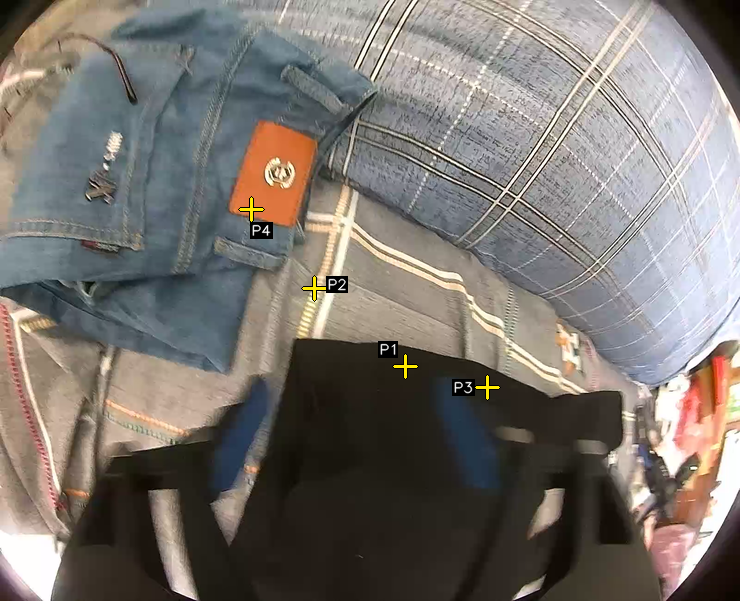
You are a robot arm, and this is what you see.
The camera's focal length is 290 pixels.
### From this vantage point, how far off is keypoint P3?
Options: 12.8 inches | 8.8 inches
8.8 inches

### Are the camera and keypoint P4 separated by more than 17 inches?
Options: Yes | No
No

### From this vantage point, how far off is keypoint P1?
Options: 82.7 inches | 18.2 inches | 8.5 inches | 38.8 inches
8.5 inches

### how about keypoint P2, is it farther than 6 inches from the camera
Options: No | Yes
Yes

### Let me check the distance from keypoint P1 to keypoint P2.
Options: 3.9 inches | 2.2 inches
3.9 inches

